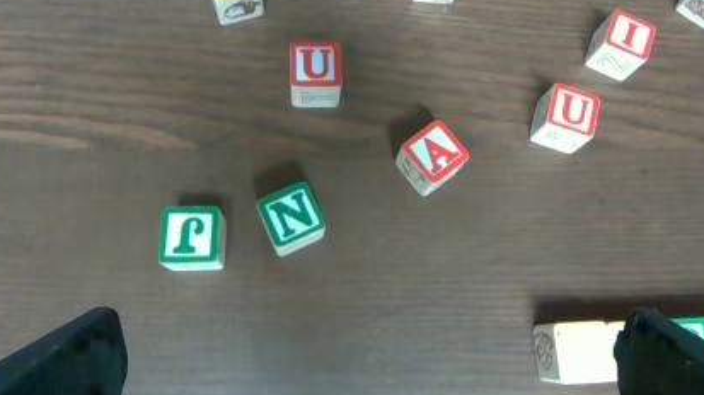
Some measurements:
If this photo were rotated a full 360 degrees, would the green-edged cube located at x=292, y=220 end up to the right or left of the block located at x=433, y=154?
Left.
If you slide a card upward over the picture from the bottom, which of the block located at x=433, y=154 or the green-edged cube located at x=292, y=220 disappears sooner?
The green-edged cube.
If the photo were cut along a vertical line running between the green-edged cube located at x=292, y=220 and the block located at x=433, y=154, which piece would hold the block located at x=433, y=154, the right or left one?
Right.
